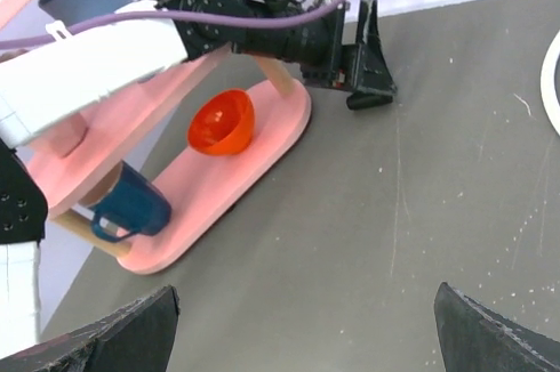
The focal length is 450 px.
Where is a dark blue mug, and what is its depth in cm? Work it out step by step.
Location: (124, 200)
Edge pixels: (99, 236), (152, 185)
Size in the image = √((152 − 99)² + (236 − 185)²) = 74 px
Physical size ≈ 10.4 cm
Depth = focal length × physical size ÷ size in the image = 450 × 10.4 ÷ 74 = 63.2 cm
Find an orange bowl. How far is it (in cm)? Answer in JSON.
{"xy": [222, 128], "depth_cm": 67.4}
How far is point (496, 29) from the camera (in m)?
0.59
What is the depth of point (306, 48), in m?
0.50
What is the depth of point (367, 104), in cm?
62.5
